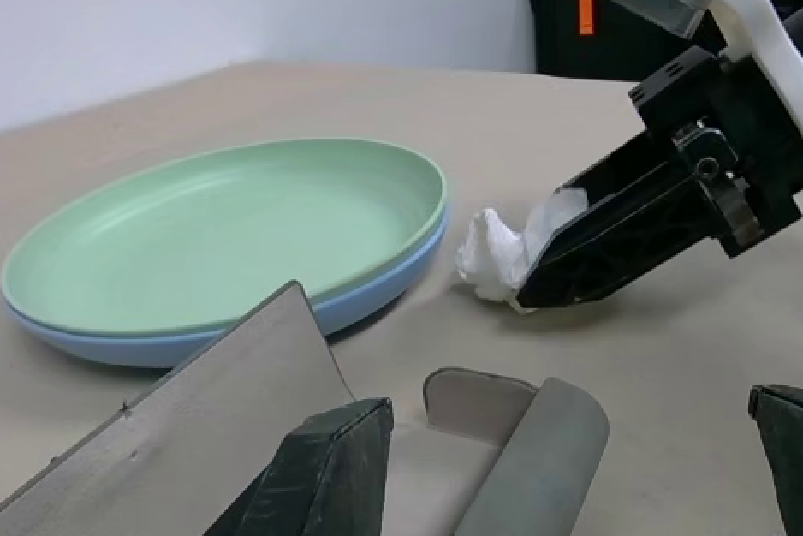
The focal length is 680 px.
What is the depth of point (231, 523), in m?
0.067
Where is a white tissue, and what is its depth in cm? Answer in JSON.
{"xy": [495, 259], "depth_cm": 25.6}
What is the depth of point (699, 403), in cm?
21.9
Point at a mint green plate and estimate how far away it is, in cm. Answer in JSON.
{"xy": [172, 250], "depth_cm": 32.8}
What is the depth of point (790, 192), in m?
0.214
